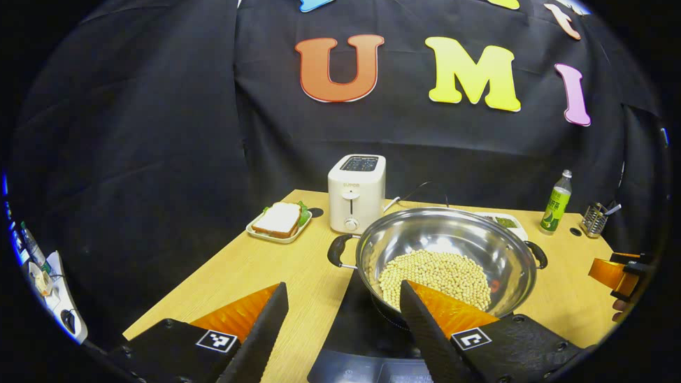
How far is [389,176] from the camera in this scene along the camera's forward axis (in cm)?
77.4

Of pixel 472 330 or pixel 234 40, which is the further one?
pixel 234 40

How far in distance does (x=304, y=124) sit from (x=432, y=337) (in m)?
0.789

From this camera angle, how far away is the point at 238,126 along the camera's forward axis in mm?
781

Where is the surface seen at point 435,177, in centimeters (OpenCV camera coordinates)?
(33.6, -5.7, 73.7)

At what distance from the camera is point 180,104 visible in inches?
22.36

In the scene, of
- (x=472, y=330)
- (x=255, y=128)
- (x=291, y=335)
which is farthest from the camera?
(x=255, y=128)

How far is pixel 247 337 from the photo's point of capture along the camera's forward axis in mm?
70

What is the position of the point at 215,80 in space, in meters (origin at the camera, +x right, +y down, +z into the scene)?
(-0.466, -0.468, 0.637)

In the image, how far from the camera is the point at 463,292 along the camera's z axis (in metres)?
0.263

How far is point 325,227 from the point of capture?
560 millimetres

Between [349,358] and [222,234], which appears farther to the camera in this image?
[222,234]

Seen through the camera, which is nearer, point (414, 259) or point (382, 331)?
point (382, 331)

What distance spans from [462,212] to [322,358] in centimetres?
35.4

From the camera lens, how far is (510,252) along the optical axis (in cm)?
27.5

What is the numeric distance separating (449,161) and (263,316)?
76.7 cm

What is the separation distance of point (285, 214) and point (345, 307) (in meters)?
0.311

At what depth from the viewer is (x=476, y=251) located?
330 millimetres

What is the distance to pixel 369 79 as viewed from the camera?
0.656 m

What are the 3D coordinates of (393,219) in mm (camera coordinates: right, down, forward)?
(89, 55, 369)

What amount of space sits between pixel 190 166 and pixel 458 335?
2.833 feet

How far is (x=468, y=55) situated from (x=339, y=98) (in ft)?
1.640

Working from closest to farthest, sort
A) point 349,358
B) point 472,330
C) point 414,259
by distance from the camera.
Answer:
point 472,330 < point 349,358 < point 414,259
